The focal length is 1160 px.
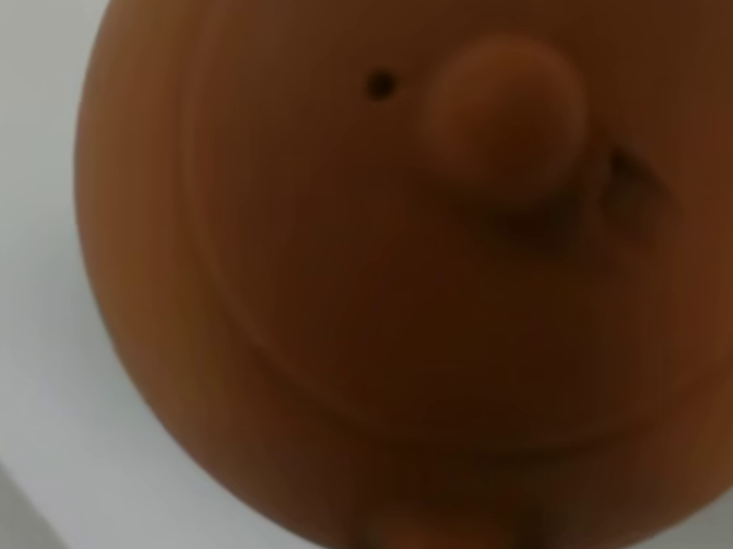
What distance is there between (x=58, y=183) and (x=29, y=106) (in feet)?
0.058

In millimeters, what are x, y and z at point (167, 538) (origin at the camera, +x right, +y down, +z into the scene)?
(-51, 68, 300)

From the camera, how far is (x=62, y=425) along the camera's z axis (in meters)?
0.302

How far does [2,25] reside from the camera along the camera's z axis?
252mm

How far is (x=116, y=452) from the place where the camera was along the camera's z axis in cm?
29.5

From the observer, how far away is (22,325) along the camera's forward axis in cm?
29.2

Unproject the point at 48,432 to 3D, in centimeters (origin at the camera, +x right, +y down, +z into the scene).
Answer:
(-8.2, 4.1, 30.6)

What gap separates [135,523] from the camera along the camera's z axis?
0.304m

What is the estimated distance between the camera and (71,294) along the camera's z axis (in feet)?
0.912

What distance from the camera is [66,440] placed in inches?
11.96

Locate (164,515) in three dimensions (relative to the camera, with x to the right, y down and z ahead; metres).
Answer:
(-0.051, 0.061, 0.296)

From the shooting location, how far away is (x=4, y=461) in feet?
1.050

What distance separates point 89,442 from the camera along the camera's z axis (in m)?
0.299
